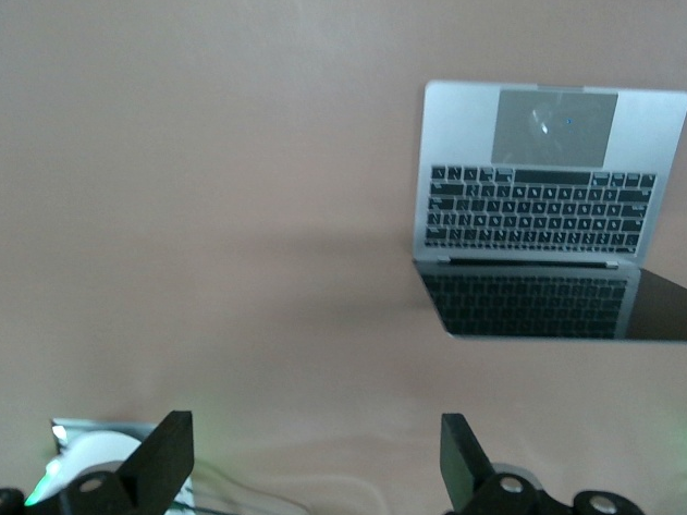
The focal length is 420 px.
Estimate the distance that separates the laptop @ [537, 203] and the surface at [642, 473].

19.0 in

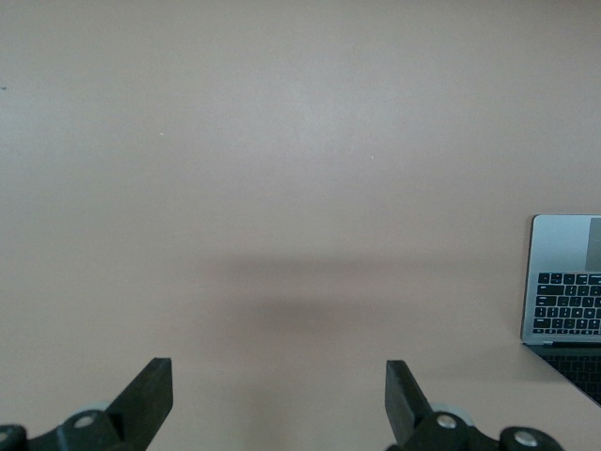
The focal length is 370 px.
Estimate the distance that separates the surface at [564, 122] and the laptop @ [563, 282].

9.6 in

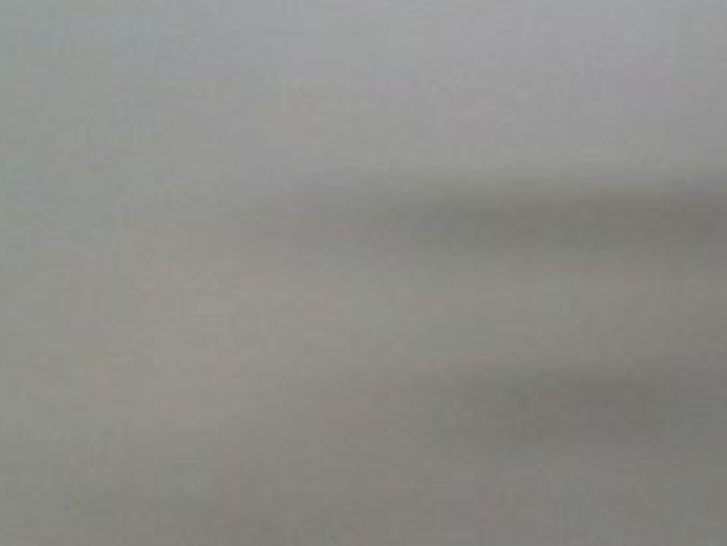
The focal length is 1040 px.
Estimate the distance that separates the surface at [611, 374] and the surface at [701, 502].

3.2 in

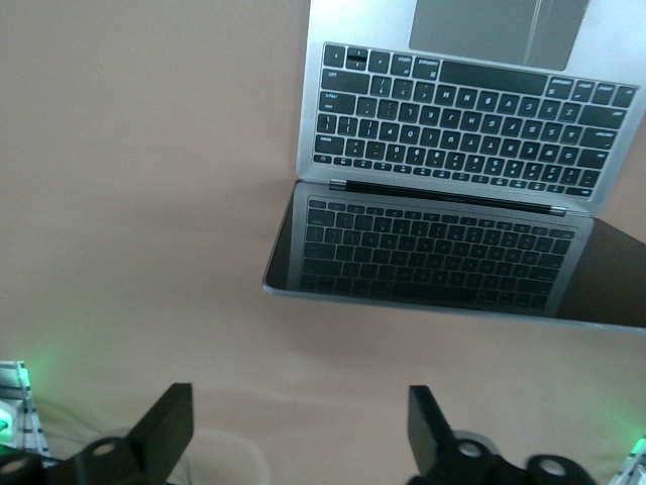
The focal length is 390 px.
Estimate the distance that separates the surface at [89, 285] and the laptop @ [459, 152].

16.2 in

